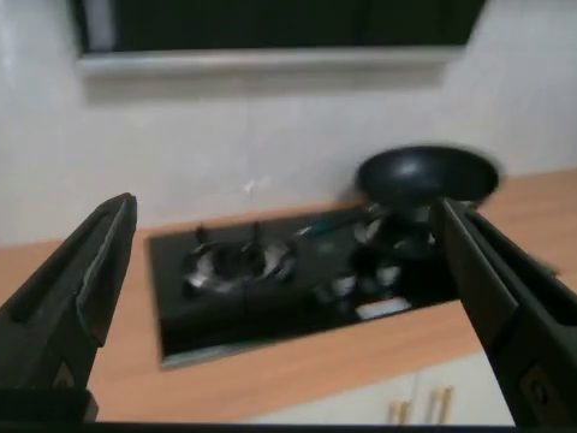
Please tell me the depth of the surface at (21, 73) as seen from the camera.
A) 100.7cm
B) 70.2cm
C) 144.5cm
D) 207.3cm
B
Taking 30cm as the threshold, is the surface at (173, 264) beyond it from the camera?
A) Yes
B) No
A
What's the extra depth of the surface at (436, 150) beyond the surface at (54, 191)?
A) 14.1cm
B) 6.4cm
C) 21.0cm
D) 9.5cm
A
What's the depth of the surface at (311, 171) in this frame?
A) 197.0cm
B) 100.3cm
B
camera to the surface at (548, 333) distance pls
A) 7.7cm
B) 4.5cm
A
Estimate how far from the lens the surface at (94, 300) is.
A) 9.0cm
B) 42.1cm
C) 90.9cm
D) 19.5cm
A
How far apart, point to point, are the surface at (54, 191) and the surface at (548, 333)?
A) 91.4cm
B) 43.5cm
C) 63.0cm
A
